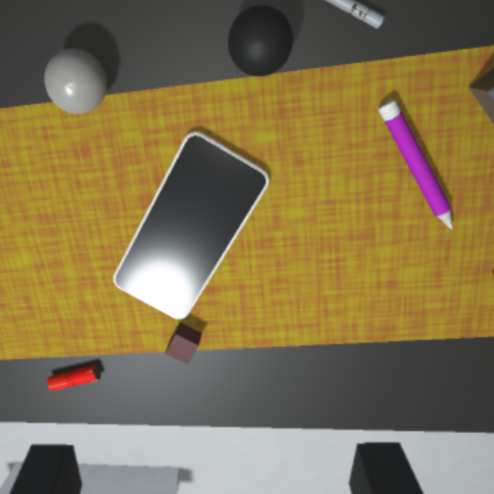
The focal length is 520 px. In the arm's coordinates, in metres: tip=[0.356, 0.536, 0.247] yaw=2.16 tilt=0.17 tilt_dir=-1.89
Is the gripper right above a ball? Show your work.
Ball: pixel (259, 40)
Spot straight below the gripper: (252, 189)
Error right in the image ~ 0.003 m
Error up in the image ~ 0.102 m
Image right, in the arm's axes = (cos(yaw), sin(yaw)) = (cos(2.16), sin(2.16)) = (-0.556, 0.831)
Image up, in the arm's axes = (-sin(yaw), cos(yaw)) = (-0.831, -0.556)
Move = error right * image right + error up * image up = 0.003 * (-0.556, 0.831) + 0.102 * (-0.831, -0.556) = (-0.086, -0.054) m
New position = tip + move = (0.356, 0.536) + (-0.086, -0.054) = (0.270, 0.482) m
Distance to move = sqrt((-0.086)**2 + (-0.054)**2) = 0.102 m
Lined up (within 0.02 m)? 0.102 >= 0.02, so no
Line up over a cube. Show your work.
Cube: pixel (183, 343)
Spot straight below the gripper: (252, 189)
Error right in the image ~ -0.055 m
Error up in the image ~ -0.131 m
Image right, in the arm's axes = (cos(yaw), sin(yaw)) = (cos(2.16), sin(2.16)) = (-0.556, 0.831)
Image up, in the arm's axes = (-sin(yaw), cos(yaw)) = (-0.831, -0.556)
Move = error right * image right + error up * image up = -0.055 * (-0.556, 0.831) + (-0.131) * (-0.831, -0.556) = (0.139, 0.027) m
New position = tip + move = (0.356, 0.536) + (0.139, 0.027) = (0.495, 0.563) m
Distance to move = sqrt(0.139**2 + 0.027**2) = 0.142 m
Lined up already (within 0.02 m)? 0.142 >= 0.02, so no
